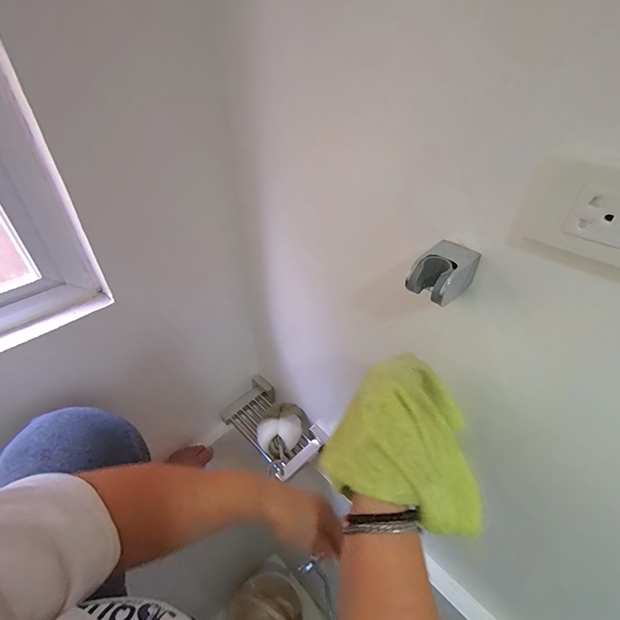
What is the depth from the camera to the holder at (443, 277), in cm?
34.2
